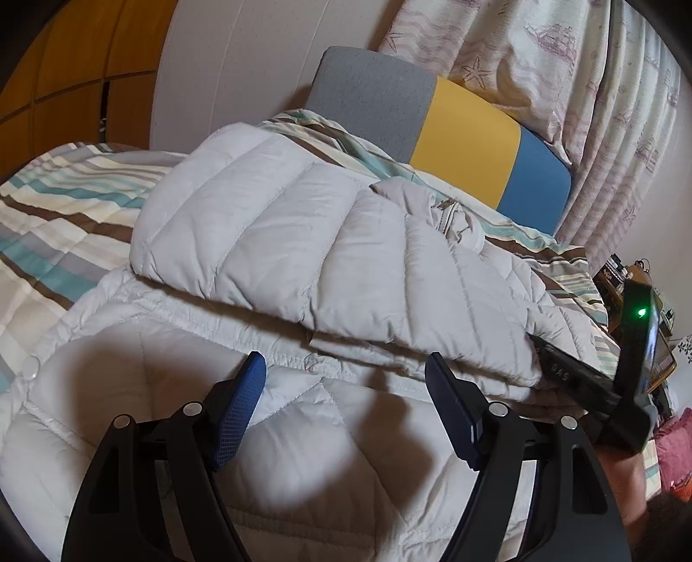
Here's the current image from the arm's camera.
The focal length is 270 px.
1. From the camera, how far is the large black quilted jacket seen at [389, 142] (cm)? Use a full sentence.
I'd need a view that shows the large black quilted jacket, and this one doesn't.
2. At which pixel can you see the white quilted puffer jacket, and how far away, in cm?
[303, 242], 13 cm
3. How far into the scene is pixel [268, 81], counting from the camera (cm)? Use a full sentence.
The distance between the lens and pixel [268, 81] is 87 cm.
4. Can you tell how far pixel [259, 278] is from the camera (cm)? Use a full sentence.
In camera coordinates, pixel [259, 278] has a depth of 11 cm.
